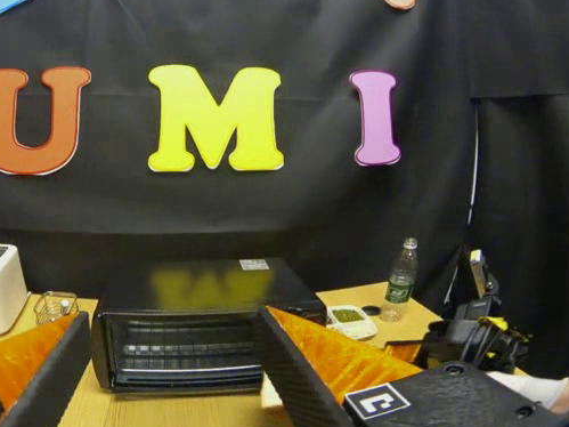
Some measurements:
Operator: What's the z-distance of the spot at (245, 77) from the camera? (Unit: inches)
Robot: 31.1 inches
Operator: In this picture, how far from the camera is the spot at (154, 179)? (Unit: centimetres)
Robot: 76.3 centimetres
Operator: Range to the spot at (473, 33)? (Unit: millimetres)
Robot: 865 millimetres
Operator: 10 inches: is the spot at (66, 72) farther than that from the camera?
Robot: Yes
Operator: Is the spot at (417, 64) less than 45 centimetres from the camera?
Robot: No
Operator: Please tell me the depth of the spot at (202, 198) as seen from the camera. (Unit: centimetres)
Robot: 80.7 centimetres
